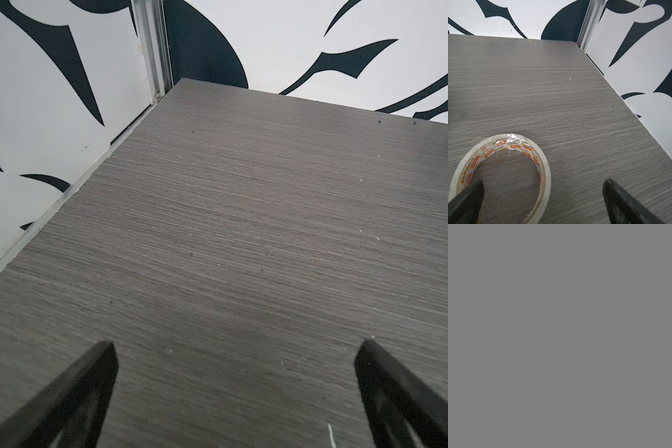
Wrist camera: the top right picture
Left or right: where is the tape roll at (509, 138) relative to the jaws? left
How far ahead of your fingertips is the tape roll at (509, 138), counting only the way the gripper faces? about 5.6 cm
